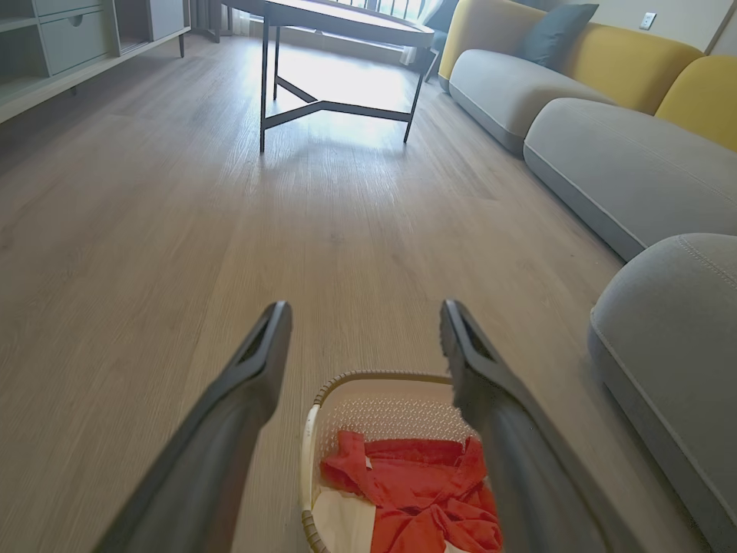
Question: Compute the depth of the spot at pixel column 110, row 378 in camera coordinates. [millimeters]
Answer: The camera is 613mm from the spot at pixel column 110, row 378.

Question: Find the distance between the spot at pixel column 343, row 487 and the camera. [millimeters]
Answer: 503mm or so.

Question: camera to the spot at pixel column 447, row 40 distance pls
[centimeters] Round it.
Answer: Close to 277cm.

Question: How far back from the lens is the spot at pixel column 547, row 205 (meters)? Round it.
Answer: The spot at pixel column 547, row 205 sits about 1.48m away.

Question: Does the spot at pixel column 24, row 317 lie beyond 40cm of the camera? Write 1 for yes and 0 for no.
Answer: 1

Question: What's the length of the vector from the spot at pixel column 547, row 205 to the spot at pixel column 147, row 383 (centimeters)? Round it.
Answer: About 146cm apart.

